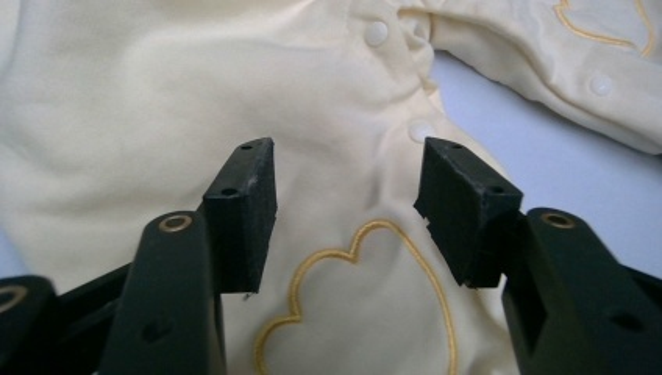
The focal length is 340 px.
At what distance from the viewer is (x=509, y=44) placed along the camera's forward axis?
16.9 centimetres

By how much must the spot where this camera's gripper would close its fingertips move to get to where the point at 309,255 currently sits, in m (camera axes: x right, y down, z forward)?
(-0.012, 0.028, 0.009)

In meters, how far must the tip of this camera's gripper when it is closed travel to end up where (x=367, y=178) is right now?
0.025

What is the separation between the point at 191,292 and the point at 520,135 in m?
0.152

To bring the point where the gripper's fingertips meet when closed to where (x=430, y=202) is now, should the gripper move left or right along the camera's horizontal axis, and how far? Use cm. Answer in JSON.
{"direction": "right", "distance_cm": 2.5}

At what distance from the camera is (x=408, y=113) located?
145mm

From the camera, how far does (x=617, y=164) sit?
0.159 m

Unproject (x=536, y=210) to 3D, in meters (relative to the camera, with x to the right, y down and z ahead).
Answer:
(0.047, 0.005, 0.078)

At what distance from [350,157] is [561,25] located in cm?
14.2

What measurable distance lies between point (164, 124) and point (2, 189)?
0.169 feet

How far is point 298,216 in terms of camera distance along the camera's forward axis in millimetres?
121

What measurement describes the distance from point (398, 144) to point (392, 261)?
0.048 meters

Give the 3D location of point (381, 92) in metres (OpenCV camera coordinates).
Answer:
(0.022, -0.041, 0.146)

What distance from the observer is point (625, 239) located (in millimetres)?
145

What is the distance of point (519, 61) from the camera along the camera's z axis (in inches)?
6.51

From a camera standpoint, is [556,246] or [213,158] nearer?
[556,246]

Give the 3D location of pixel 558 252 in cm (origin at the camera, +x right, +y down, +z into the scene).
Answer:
(4.4, 1.3, 6.5)

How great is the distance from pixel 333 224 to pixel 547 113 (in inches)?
4.75

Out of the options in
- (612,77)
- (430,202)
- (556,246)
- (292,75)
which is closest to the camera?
(556,246)

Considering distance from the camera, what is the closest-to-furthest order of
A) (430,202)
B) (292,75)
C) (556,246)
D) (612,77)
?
(556,246), (430,202), (292,75), (612,77)

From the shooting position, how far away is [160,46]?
0.436 ft

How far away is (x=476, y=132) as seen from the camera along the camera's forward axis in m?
0.149

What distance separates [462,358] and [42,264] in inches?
5.37

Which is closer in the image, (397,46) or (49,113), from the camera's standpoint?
(49,113)

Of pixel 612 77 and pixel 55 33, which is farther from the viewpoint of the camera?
pixel 612 77

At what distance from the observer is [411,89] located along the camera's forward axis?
14.9 centimetres

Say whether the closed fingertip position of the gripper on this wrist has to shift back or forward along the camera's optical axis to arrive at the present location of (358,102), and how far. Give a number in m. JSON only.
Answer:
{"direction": "forward", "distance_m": 0.034}
